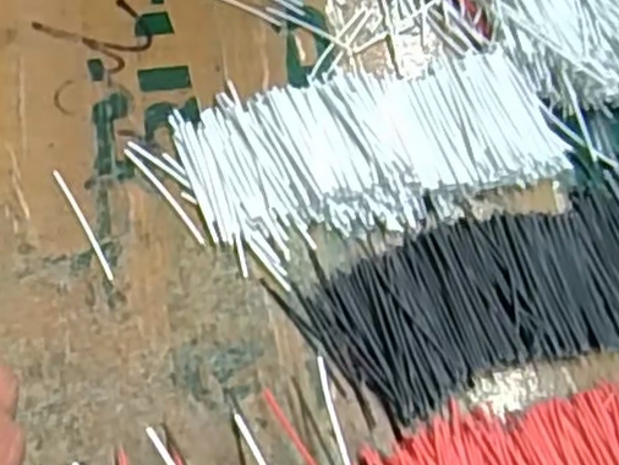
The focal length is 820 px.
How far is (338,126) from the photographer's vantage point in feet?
0.930

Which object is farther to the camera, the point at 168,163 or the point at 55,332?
the point at 168,163

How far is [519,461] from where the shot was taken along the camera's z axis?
0.237m

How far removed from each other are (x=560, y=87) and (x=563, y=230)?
0.056m

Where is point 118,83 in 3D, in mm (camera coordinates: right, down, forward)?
(-69, -54, 294)

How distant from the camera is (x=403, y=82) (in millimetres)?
292

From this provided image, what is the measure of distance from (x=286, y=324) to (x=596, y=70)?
14.3 cm

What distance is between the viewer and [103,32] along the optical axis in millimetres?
303

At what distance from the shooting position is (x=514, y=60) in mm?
296

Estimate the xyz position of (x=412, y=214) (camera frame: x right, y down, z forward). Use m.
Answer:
(0.035, -0.006, 0.277)

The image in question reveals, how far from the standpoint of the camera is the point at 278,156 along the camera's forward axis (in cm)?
27.8

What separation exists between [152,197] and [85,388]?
0.067 m

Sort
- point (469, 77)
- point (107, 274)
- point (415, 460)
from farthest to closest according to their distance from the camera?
point (469, 77) → point (107, 274) → point (415, 460)

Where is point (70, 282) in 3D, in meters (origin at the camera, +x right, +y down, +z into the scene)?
(-0.077, 0.016, 0.261)

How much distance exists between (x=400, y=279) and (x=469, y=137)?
0.196 ft

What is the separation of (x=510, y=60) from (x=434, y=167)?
0.175ft

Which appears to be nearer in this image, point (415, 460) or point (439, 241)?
point (415, 460)

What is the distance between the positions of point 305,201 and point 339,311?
0.128ft

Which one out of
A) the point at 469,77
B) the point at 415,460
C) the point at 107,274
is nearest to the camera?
the point at 415,460

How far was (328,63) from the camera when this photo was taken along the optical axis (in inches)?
11.72

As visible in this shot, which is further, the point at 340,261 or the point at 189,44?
the point at 189,44

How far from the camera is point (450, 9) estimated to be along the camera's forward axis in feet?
1.016

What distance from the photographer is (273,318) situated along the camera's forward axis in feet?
0.850
